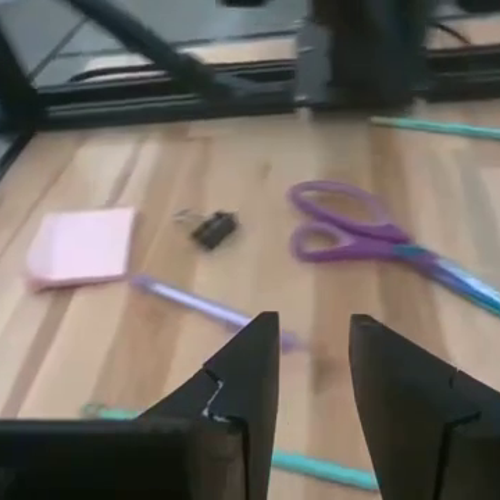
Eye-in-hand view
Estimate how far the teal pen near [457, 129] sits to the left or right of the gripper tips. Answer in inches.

6.1 in right or so.

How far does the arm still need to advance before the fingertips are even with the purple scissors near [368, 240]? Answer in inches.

8.3 in in the pointing direction.

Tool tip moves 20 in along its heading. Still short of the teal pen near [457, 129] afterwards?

No.

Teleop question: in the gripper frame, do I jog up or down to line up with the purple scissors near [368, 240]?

It's down.

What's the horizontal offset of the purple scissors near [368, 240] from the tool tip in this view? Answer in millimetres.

Estimate: 58 mm right.

